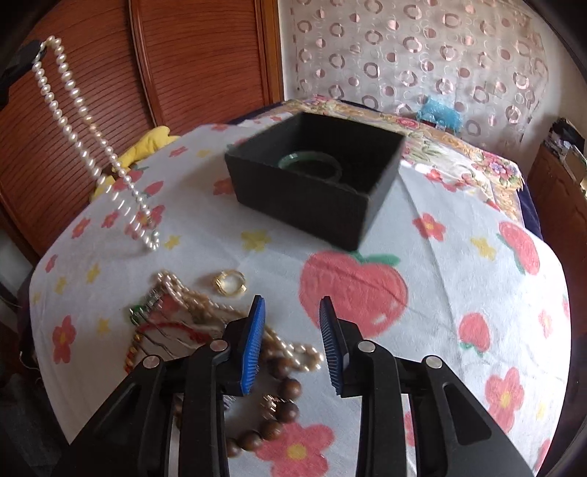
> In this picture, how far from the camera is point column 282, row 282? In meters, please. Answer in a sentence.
Measured from the camera, point column 282, row 282 is 0.161 m away.
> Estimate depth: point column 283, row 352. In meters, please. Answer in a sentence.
Point column 283, row 352 is at a depth of 0.115 m.
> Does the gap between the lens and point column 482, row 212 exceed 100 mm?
Yes.
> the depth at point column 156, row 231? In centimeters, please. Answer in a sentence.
The distance between the lens and point column 156, row 231 is 20.2 cm.
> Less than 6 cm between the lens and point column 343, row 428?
No.
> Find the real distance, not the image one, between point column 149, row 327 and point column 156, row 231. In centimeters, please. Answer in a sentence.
Measured in 3D, the distance from point column 149, row 327 to point column 156, row 231 is 10.5 cm.
